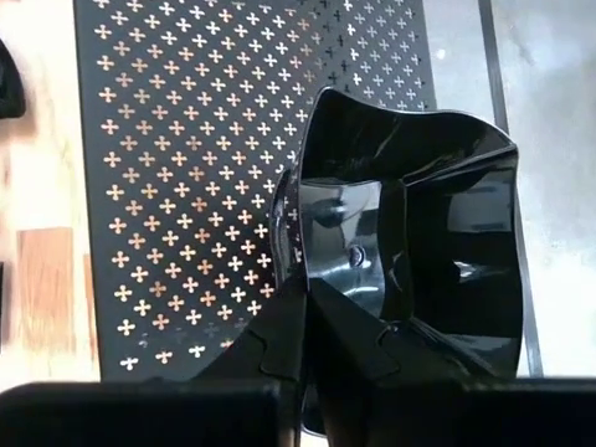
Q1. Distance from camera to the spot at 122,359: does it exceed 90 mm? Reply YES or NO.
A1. YES

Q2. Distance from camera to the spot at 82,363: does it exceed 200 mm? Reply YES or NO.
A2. YES

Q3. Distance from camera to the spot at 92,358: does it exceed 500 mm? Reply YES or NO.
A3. NO

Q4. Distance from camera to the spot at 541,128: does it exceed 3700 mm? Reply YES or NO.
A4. NO

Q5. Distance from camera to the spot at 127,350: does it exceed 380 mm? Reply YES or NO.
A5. NO

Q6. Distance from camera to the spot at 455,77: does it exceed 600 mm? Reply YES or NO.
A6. YES

